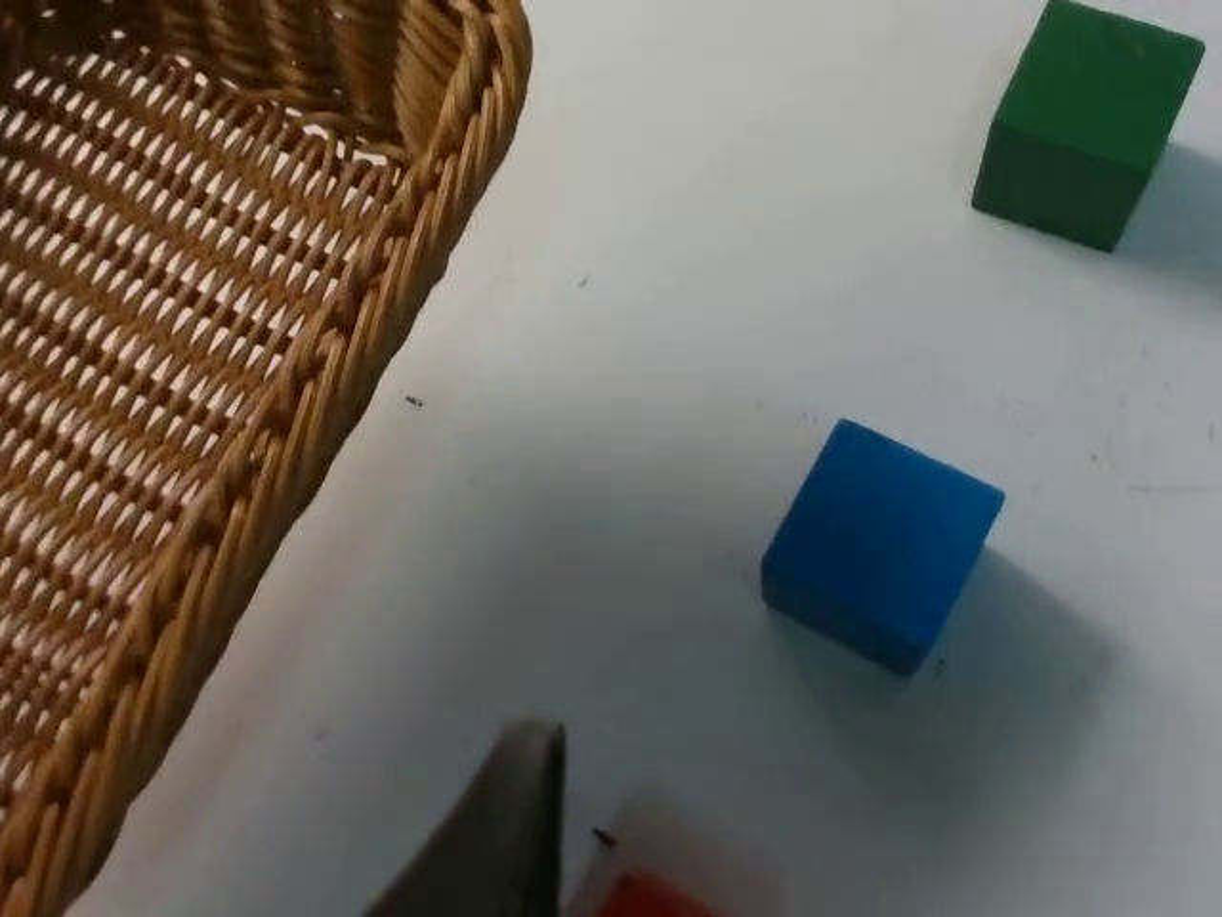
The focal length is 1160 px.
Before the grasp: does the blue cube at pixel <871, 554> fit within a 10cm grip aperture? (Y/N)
Y

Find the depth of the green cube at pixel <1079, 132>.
It's roughly 35.2cm from the lens.

